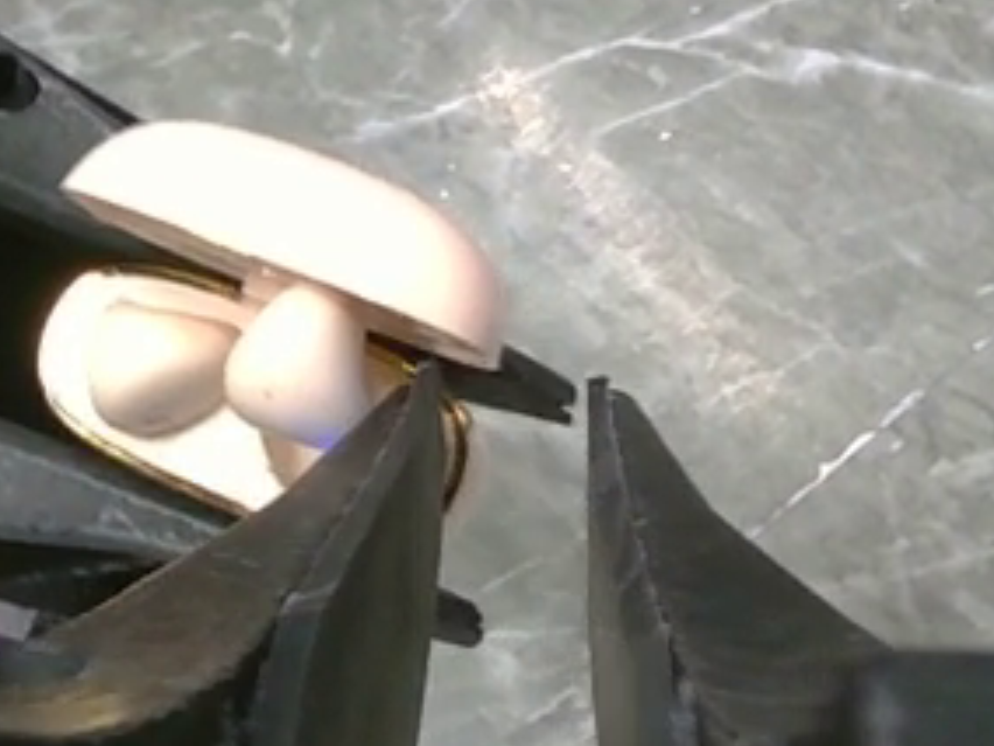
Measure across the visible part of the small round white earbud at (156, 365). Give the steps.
Physical size ~ 1.4 cm
Endpoints: (142, 436), (168, 312)
Apparent size = sqrt((168 - 142)**2 + (436 - 312)**2) = 127 px
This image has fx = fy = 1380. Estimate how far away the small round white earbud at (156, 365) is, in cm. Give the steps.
Depth = focal length * physical size / apparent size = 1380 * 1.4 / 127 = 15.2 cm
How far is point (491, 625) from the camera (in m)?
0.447
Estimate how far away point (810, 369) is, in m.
0.461
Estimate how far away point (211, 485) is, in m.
0.155
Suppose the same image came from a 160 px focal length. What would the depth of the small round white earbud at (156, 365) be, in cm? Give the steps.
Depth = focal length * physical size / apparent size = 160 * 1.4 / 127 = 1.8 cm
